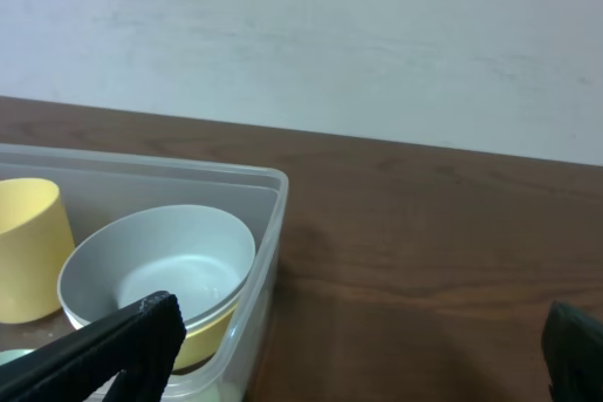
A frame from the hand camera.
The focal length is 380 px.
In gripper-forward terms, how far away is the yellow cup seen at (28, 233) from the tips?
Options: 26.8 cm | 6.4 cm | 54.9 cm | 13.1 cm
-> 13.1 cm
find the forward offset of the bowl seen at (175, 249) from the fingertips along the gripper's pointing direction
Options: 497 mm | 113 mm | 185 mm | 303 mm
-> 185 mm
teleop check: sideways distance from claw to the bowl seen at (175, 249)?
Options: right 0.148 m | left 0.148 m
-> left 0.148 m
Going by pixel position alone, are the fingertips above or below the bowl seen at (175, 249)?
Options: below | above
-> below
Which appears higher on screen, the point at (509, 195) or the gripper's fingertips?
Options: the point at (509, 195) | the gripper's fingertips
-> the point at (509, 195)
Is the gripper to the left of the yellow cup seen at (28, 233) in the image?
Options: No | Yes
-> No
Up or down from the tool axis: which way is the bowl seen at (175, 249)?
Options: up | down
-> down
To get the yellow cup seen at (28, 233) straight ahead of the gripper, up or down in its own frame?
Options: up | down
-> down
